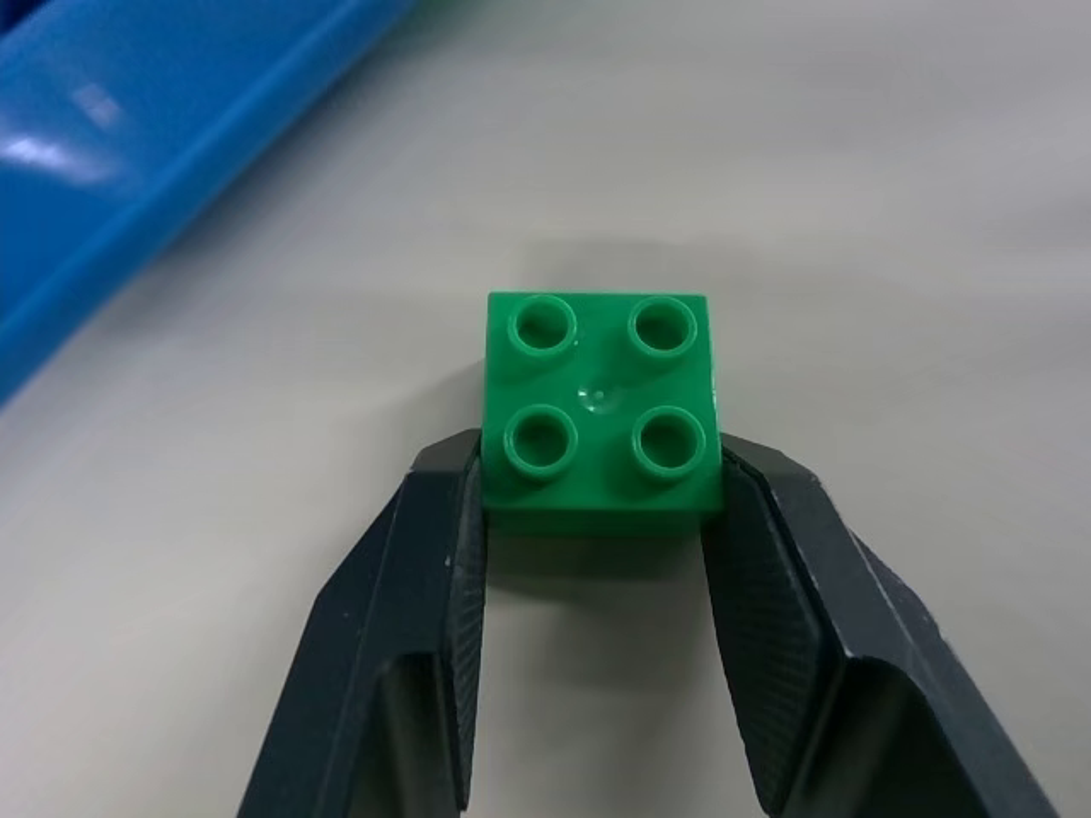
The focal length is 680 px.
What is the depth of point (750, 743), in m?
0.082
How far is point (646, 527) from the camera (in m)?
0.092
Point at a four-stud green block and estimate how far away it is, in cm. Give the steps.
Position in the image: (595, 414)
Edges: (485, 403), (717, 406)
Apparent span = sqrt((717 - 485)^2 + (406 - 403)^2) = 232 px
Real span ≈ 3.1 cm
Depth = focal length * real span / apparent span = 680 * 3.1 / 232 = 9.1 cm
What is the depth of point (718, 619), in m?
0.093
